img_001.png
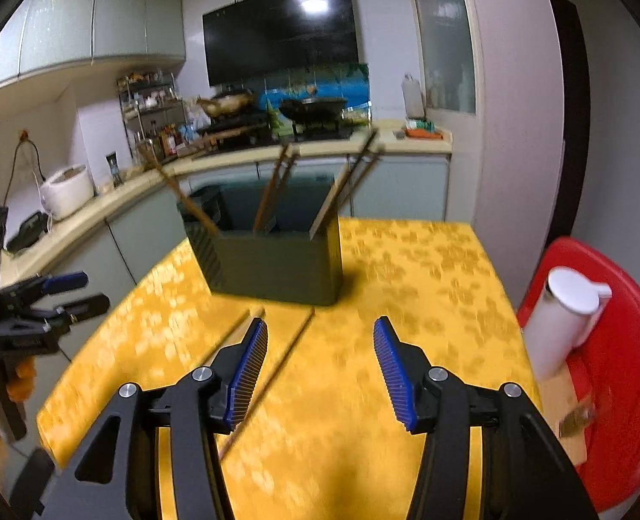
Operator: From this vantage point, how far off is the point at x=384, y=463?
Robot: around 17.5 centimetres
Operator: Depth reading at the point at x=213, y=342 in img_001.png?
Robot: around 32.0 centimetres
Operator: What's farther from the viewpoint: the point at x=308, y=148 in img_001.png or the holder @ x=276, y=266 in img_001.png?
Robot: the point at x=308, y=148 in img_001.png
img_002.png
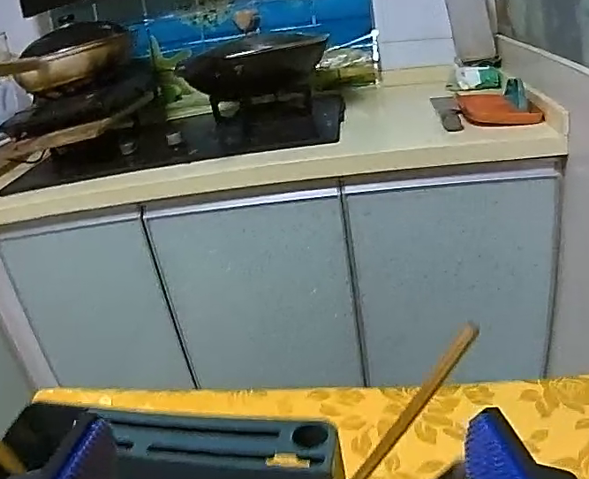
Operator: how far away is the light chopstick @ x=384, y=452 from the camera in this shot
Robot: around 22.3 centimetres
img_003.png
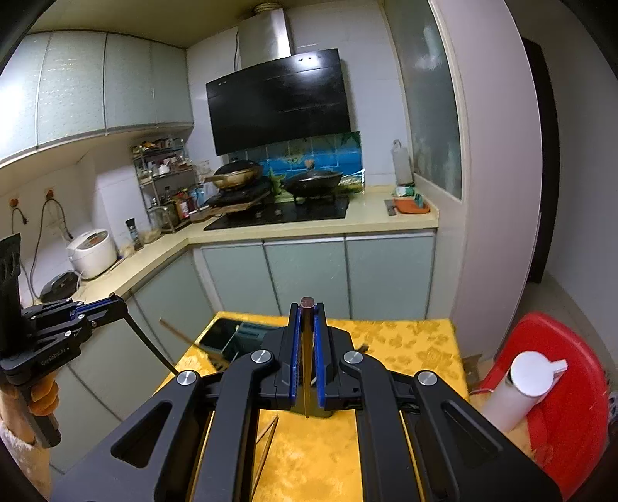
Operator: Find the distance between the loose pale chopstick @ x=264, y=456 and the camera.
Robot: around 28.8 centimetres
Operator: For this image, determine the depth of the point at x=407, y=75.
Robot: around 91.2 centimetres
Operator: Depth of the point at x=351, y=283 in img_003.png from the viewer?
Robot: around 106.5 centimetres
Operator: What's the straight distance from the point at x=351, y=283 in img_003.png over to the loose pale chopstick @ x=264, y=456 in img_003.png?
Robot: around 84.9 centimetres
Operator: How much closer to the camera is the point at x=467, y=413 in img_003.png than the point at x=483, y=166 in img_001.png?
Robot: 55.1 centimetres
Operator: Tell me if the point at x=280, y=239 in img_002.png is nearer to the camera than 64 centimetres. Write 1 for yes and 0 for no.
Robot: 0
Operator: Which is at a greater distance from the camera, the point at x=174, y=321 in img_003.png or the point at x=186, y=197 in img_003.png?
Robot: the point at x=186, y=197 in img_003.png
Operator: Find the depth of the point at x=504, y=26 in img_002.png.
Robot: around 116.8 centimetres
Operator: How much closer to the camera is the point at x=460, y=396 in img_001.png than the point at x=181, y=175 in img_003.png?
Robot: 142.5 centimetres
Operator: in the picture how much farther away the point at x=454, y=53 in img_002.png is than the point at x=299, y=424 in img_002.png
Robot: around 104.2 centimetres
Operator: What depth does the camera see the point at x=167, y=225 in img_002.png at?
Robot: around 98.2 centimetres
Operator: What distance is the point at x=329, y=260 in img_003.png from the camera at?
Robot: around 103.7 centimetres
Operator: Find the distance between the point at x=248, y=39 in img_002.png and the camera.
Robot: around 103.9 centimetres
